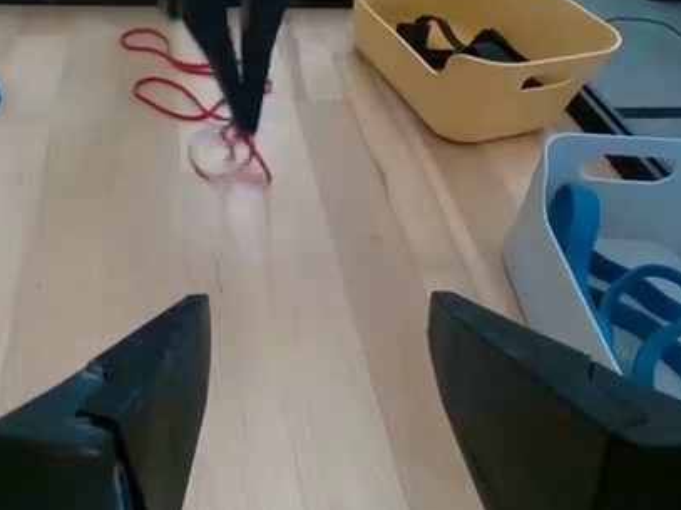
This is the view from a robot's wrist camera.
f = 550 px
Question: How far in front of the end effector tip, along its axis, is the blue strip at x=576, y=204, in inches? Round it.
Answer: Something like 8 inches.

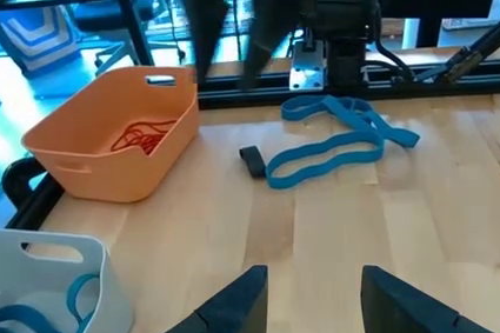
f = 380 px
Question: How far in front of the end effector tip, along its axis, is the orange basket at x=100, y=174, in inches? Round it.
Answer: Something like 11 inches.

